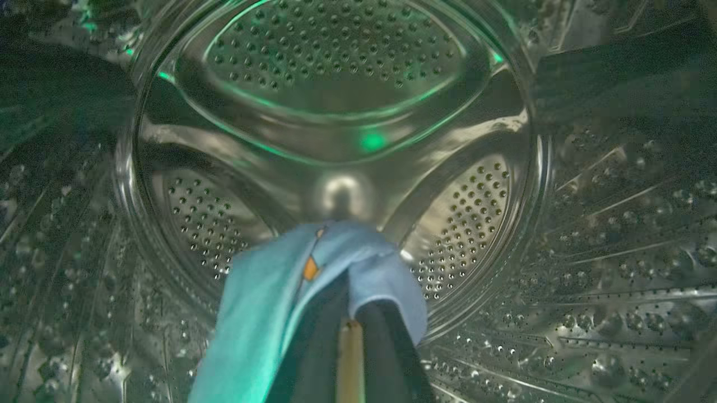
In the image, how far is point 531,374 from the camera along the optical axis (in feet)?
0.895

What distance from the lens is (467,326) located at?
13.32 inches

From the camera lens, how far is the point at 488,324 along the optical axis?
324 millimetres

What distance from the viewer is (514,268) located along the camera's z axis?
0.316 metres

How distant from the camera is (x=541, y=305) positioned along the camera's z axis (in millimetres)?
286

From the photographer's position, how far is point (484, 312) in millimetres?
330

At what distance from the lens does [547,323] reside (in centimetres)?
27.8

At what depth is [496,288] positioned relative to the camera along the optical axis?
12.84 inches

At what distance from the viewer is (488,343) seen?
31.7cm
